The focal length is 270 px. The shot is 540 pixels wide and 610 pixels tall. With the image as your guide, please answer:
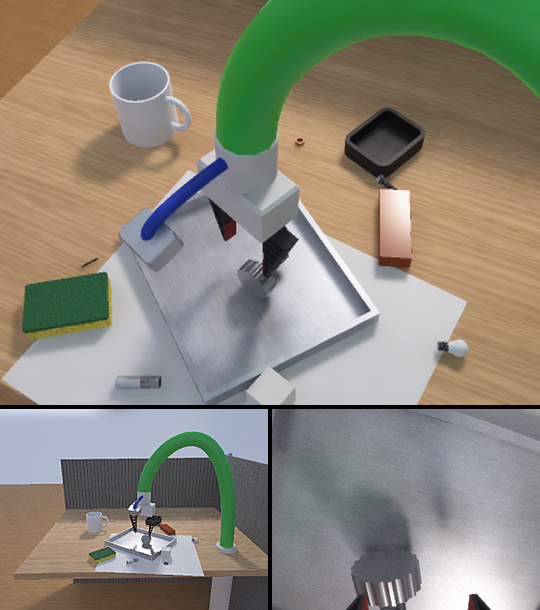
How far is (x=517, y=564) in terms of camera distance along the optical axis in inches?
8.39

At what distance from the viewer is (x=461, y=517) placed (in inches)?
7.88

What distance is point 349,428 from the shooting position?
0.180 m

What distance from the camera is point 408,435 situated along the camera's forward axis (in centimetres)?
18.2

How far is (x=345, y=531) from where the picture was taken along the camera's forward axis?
0.205m

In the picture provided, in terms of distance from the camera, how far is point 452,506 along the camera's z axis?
0.197 m

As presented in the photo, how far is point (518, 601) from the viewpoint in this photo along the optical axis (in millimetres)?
226
